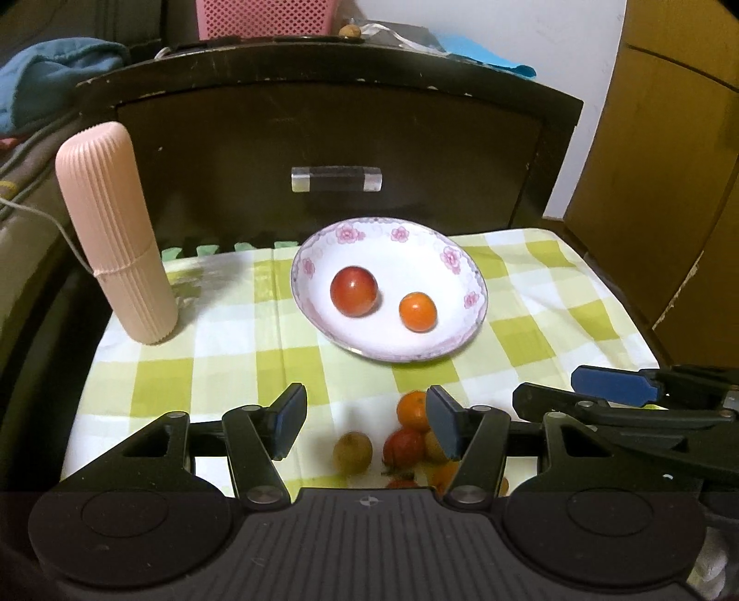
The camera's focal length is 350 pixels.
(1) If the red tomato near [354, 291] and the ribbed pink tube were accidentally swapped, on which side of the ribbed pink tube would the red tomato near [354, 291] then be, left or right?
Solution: left
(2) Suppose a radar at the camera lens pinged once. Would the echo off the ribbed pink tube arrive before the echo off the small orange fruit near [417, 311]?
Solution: yes
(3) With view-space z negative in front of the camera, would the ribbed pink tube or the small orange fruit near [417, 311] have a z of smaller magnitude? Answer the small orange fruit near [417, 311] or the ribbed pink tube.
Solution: the ribbed pink tube
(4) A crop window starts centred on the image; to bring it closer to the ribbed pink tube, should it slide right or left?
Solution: left
